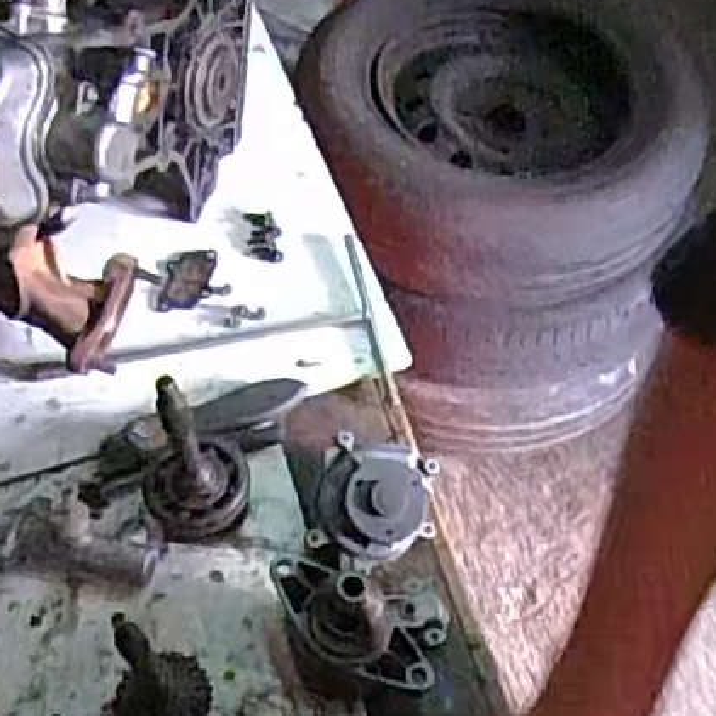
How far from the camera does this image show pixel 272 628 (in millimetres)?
801

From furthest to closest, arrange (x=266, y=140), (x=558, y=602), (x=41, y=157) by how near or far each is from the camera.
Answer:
1. (x=558, y=602)
2. (x=266, y=140)
3. (x=41, y=157)

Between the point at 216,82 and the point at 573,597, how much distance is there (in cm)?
89.5

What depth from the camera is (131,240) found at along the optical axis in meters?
1.006

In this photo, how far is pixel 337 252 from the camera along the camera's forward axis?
1.007 meters

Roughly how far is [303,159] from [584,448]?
2.378 feet

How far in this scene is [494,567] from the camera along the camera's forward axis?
1.524m

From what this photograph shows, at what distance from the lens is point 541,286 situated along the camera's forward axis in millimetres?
1300

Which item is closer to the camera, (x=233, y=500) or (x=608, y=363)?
(x=233, y=500)

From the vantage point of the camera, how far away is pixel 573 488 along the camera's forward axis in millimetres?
1590

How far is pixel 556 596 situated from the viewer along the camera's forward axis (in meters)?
1.498

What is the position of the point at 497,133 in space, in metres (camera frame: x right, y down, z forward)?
(0.185, -0.297, 1.403)

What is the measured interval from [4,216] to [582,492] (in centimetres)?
106.8

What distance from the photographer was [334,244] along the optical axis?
3.324 feet

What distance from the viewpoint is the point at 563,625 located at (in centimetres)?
148.0

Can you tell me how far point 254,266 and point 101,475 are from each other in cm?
24.5

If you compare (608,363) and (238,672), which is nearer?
(238,672)

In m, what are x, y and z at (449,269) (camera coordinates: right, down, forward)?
(0.110, -0.106, 1.270)

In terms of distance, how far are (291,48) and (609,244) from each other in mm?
946

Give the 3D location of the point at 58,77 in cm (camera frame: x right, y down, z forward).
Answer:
(-20.9, -19.6, 74.0)

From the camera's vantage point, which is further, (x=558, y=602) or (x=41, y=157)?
(x=558, y=602)

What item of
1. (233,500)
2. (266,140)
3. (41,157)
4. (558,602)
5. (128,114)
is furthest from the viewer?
(558,602)

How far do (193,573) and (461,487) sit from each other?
2.657 feet
